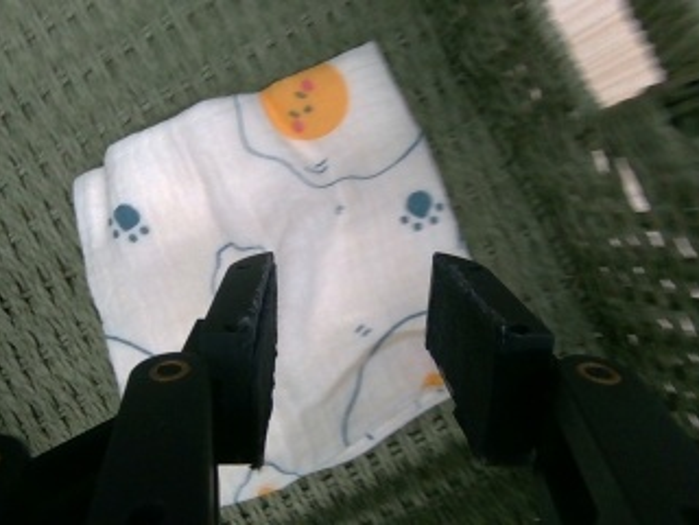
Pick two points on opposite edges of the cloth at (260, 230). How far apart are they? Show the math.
Real size ≈ 14.9 cm
Opposite edges: (214, 102), (344, 460)
Size in the image = √((344 − 214)² + (460 − 102)²) = 381 px
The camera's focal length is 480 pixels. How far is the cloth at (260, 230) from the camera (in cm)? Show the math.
Depth = focal length × real size / size in the image = 480 × 14.9 / 381 = 18.8 cm
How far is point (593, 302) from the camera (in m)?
0.196
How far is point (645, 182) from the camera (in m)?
0.123
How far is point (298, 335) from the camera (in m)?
0.186
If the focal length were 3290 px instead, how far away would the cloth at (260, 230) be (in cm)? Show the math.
Depth = focal length × real size / size in the image = 3290 × 14.9 / 381 = 128.7 cm
